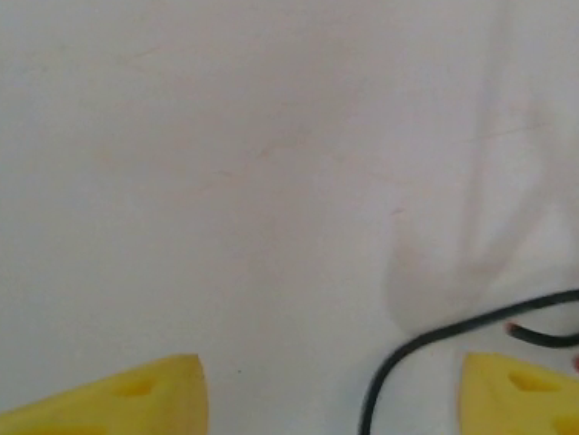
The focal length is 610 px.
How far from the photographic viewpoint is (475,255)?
16.8cm

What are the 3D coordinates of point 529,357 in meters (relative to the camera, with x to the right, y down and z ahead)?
(0.064, 0.037, 0.163)

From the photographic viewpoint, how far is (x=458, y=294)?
16.7cm

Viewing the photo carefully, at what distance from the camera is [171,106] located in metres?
0.187

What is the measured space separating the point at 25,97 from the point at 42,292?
62 millimetres

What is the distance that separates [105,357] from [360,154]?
0.306 feet

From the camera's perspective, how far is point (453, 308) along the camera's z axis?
0.548 feet

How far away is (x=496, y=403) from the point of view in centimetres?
7.9

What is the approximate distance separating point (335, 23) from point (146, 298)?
0.100 metres

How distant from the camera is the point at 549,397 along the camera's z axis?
7.6cm

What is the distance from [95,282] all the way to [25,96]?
6.5cm

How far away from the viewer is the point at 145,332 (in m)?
0.178

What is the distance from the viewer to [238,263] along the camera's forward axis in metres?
0.177

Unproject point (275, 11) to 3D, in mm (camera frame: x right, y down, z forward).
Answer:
(-4, -65, 187)

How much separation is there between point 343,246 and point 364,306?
0.018m

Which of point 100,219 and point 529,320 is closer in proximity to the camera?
point 529,320

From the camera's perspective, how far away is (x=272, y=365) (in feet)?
0.563

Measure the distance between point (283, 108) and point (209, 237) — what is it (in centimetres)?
4.4

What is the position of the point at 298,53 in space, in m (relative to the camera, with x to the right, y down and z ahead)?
(0.003, -0.051, 0.184)
